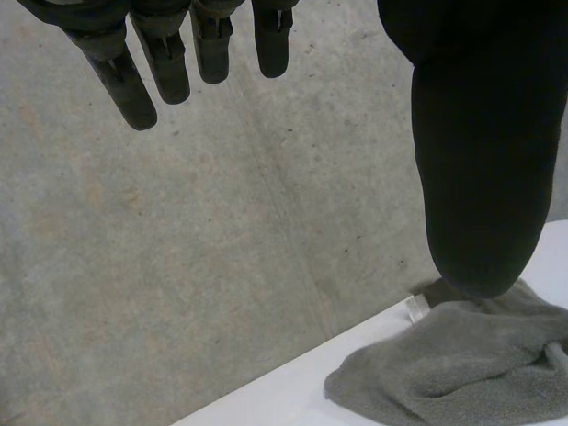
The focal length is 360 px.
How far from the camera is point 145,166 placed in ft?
2.136

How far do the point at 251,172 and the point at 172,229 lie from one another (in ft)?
0.605

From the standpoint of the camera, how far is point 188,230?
0.670 metres

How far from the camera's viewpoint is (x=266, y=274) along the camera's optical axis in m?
0.709

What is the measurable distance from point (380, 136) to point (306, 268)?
1.076 ft

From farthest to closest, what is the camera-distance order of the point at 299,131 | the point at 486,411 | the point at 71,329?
the point at 299,131 > the point at 71,329 > the point at 486,411

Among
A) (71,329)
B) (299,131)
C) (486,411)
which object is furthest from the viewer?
(299,131)

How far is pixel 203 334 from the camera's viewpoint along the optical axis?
26.51 inches

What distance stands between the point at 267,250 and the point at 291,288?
93 mm

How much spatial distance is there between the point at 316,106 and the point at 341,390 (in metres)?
0.531

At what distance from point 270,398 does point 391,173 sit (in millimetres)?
511

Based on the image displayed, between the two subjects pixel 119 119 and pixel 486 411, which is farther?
pixel 119 119

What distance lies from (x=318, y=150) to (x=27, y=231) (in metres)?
0.545

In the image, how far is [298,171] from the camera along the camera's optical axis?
731 millimetres

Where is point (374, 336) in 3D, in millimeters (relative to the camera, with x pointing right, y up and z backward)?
(173, -236, -684)

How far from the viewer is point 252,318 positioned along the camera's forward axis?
69.9cm

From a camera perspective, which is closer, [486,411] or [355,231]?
[486,411]

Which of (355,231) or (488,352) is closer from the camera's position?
(488,352)

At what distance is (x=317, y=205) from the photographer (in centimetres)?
74.1

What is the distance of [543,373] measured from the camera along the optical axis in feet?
1.275

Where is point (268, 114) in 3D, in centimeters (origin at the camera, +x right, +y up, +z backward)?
(-3.0, 19.6, -71.7)

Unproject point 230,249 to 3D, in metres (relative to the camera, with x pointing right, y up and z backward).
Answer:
(-0.103, -0.069, -0.690)

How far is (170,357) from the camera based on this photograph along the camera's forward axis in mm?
656
